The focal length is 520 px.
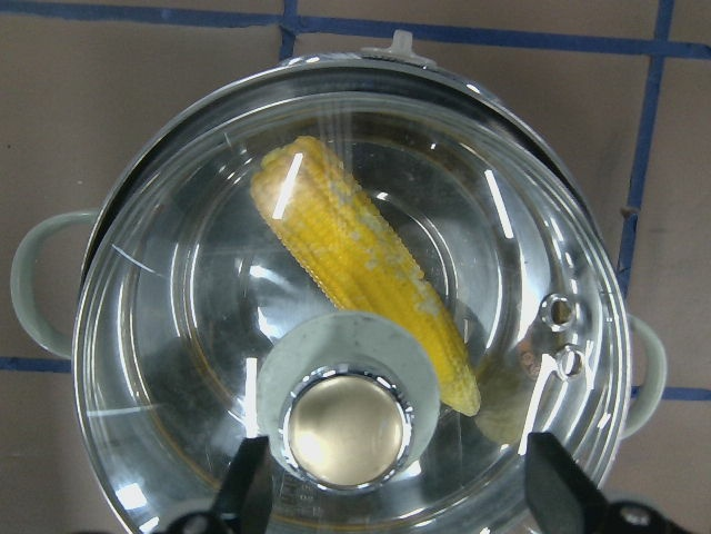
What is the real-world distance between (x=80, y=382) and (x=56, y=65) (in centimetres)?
22.0

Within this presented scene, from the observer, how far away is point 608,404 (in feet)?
0.762

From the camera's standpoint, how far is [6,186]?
345mm

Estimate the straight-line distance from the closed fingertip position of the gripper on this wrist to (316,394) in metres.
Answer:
0.031

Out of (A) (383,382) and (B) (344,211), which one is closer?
(A) (383,382)

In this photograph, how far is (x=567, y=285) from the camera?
0.238m

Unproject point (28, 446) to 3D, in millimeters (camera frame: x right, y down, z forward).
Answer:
(-243, 132, 379)

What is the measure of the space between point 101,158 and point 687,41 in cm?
39.1

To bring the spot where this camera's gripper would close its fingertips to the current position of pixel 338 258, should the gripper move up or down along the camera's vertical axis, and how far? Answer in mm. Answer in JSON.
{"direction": "up", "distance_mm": 62}

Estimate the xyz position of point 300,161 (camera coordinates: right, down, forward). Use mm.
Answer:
(-28, -52, 254)

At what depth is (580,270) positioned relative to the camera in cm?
23.0

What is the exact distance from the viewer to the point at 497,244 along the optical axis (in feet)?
0.868

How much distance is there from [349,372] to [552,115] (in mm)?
257

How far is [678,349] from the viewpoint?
1.223 ft

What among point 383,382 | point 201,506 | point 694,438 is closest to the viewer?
point 201,506

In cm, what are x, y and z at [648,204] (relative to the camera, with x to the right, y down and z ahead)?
(19.8, -4.3, 35.2)

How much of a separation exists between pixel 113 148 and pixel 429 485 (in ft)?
0.936

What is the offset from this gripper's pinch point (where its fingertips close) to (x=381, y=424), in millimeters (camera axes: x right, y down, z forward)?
(-4, -7, 8)

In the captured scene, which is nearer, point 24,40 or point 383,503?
point 383,503

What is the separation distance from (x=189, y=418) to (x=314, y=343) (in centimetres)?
12.2

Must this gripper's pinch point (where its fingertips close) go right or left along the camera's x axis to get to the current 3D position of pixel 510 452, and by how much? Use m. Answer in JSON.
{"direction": "right", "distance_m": 0.064}

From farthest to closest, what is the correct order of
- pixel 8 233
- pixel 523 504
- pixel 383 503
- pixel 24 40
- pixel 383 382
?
pixel 8 233, pixel 24 40, pixel 383 503, pixel 523 504, pixel 383 382

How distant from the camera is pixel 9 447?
1.243ft

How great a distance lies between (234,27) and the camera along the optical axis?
0.328 m

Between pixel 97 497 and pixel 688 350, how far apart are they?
1.476 ft

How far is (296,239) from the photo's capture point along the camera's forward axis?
0.263 m

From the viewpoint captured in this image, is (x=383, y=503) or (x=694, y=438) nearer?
(x=383, y=503)
